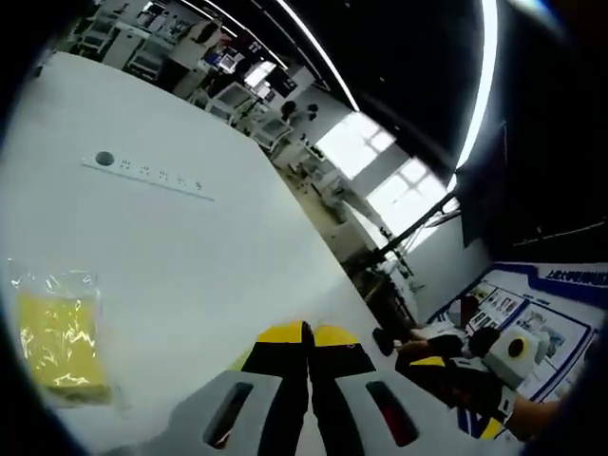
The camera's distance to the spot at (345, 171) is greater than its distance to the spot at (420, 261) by 1.2 m.
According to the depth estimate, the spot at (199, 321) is 0.2 m from the camera.
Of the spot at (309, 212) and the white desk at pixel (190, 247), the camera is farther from the spot at (309, 212).
